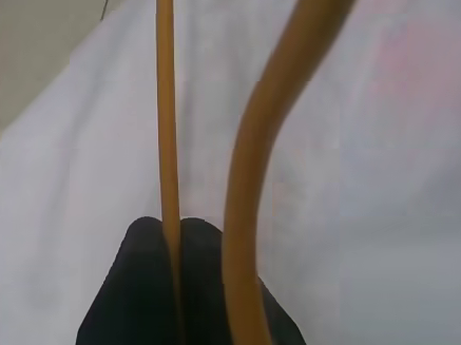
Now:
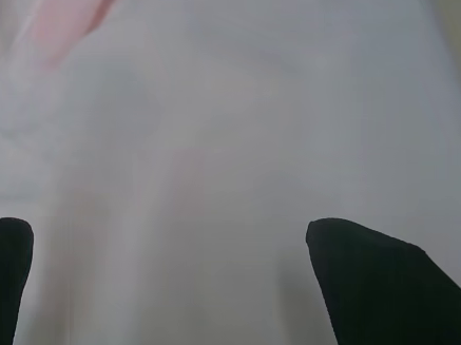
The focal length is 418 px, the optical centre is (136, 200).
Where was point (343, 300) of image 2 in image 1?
on the gripper
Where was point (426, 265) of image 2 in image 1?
on the gripper
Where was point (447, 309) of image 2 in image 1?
on the gripper
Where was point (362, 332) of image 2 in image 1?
on the gripper
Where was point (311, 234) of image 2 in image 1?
on the gripper
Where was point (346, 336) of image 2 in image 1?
on the gripper
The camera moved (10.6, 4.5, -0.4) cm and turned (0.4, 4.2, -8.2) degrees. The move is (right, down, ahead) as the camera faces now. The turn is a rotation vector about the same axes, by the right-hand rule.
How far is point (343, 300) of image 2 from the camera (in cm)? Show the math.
Match in image 1: it moves with the camera, so can't triangulate
Estimated depth ≈ 8.4 cm
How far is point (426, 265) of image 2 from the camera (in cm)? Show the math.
Match in image 1: it moves with the camera, so can't triangulate
Estimated depth ≈ 7.1 cm
